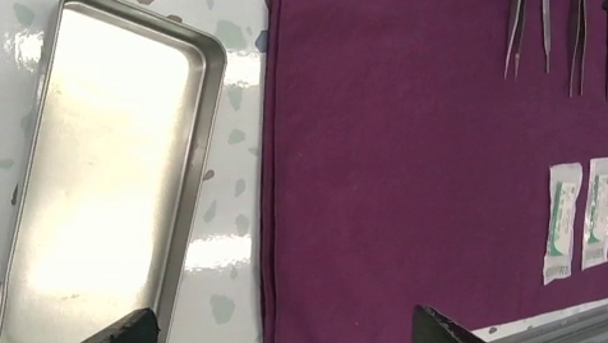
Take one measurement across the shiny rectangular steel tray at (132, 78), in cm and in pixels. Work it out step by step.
Actual size: about 9.3 cm
Edge pixels: (26, 179), (192, 214)
Size in the image = sqrt((192 - 26)^2 + (214 - 179)^2) = 170 px
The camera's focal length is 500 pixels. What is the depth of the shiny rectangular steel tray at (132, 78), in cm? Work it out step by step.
Distance from the camera = focal length * actual size / size in the image = 500 * 9.3 / 170 = 27.4 cm
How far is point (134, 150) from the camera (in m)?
0.288
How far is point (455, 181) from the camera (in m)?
0.437
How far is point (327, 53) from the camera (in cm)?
34.3
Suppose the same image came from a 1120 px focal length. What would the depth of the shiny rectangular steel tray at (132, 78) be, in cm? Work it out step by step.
Distance from the camera = focal length * actual size / size in the image = 1120 * 9.3 / 170 = 61.3 cm
